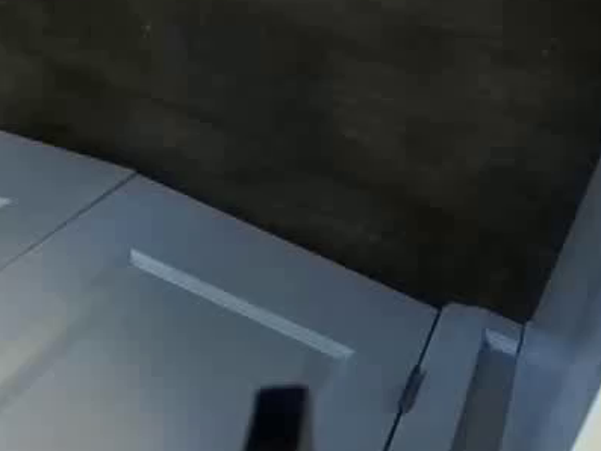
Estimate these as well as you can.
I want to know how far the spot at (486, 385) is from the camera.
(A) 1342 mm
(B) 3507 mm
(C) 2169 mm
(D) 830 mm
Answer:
(A)
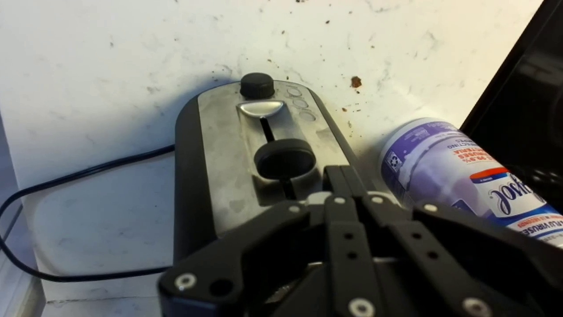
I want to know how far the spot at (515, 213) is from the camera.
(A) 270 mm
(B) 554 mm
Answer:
(A)
